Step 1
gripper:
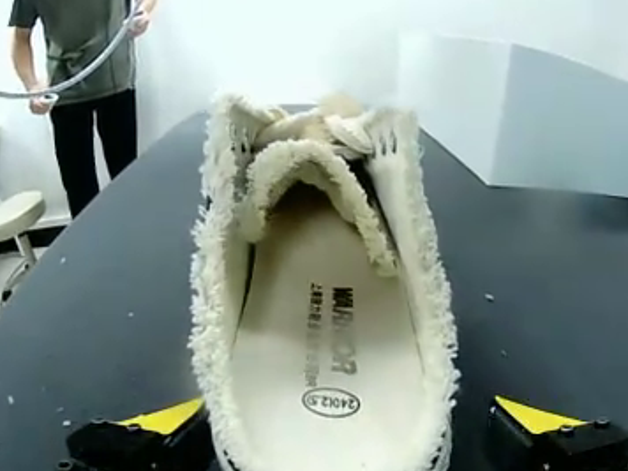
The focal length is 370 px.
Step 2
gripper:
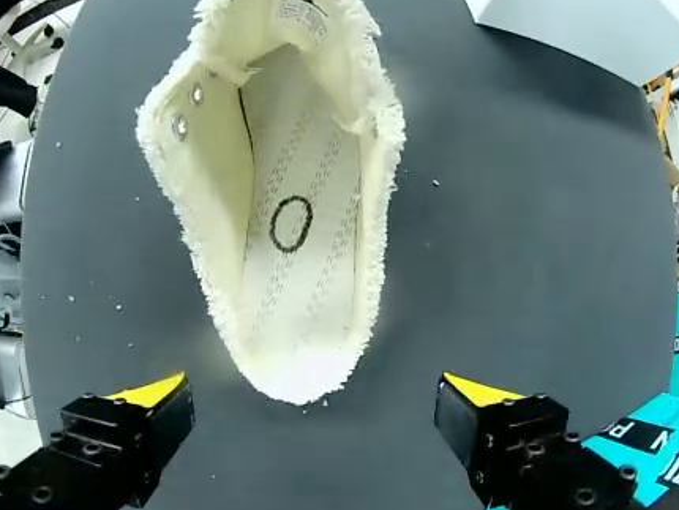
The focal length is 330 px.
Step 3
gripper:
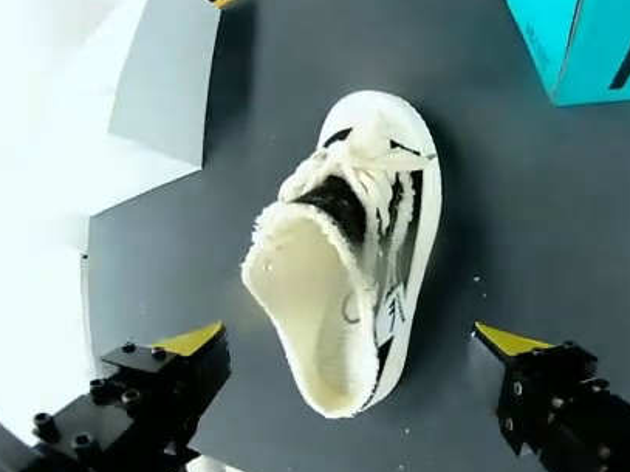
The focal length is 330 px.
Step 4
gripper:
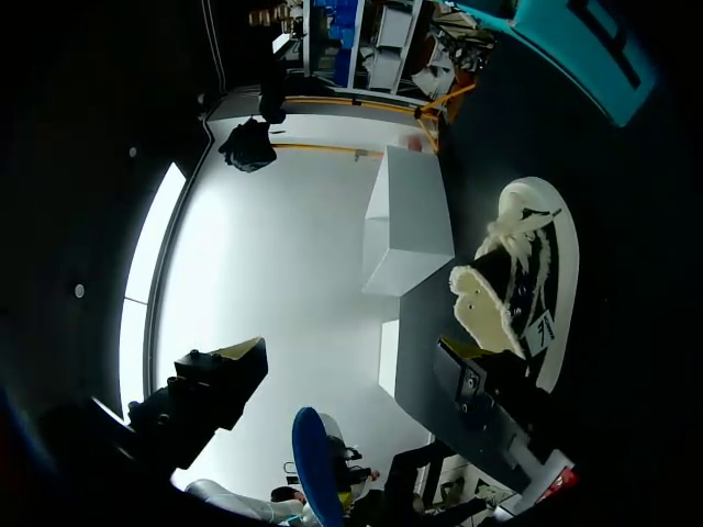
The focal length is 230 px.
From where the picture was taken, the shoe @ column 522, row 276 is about 159 millimetres away.
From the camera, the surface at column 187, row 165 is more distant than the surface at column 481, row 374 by 1800 millimetres.
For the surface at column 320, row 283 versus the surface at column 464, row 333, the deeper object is the surface at column 320, row 283.
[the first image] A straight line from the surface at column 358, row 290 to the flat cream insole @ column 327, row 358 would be 36 millimetres long.
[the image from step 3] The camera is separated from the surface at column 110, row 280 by 496 millimetres.
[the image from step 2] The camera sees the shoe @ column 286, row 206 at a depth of 186 millimetres.
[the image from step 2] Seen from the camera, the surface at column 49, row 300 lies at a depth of 171 millimetres.
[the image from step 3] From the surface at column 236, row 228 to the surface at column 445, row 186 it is 219 millimetres.
